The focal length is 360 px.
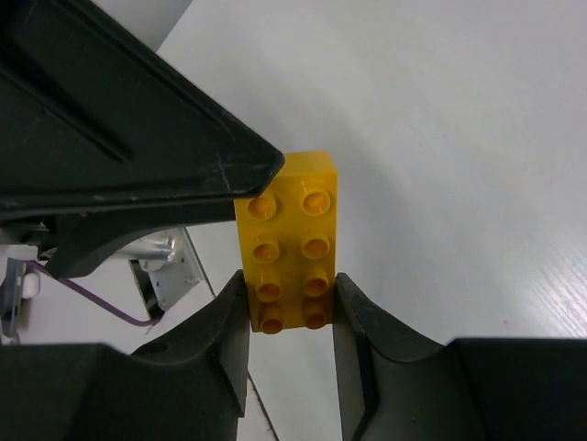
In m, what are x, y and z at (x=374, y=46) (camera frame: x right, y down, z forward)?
(0.078, -0.178, 0.363)

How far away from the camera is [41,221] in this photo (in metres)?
0.160

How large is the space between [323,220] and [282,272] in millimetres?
24

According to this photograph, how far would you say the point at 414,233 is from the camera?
1.068 ft

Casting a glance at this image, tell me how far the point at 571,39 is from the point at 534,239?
0.512ft

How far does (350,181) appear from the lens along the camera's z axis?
1.194ft

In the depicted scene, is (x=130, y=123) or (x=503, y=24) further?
(x=503, y=24)

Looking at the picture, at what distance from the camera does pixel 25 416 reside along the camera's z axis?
0.029 m

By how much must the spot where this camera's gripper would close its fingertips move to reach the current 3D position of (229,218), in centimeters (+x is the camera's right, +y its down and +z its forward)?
(-2.8, -2.5, 0.8)

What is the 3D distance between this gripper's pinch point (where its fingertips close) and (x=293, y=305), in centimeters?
2.2

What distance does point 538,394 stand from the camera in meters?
0.030

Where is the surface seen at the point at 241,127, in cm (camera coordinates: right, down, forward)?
(-1.3, -2.2, 8.2)

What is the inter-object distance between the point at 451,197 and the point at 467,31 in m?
0.147

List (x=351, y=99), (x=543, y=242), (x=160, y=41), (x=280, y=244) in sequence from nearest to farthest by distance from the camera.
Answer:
(x=280, y=244) < (x=543, y=242) < (x=351, y=99) < (x=160, y=41)

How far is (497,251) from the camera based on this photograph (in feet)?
0.947

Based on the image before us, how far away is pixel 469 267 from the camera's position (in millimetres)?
299

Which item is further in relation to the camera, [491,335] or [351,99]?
[351,99]

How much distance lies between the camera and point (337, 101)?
0.380 m

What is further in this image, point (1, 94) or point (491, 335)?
point (491, 335)

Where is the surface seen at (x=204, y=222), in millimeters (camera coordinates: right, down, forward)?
(-41, 0, 157)

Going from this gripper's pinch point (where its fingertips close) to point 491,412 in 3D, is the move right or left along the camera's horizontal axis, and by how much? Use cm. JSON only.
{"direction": "right", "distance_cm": 2.1}

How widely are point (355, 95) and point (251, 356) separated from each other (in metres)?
0.309

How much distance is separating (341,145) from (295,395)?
0.265 metres

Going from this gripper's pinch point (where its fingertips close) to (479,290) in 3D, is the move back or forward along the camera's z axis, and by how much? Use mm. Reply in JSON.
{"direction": "forward", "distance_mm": 145}

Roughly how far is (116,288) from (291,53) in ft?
1.410

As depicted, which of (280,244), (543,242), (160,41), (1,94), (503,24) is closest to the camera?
(1,94)

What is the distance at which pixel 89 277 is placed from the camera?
1.984 ft
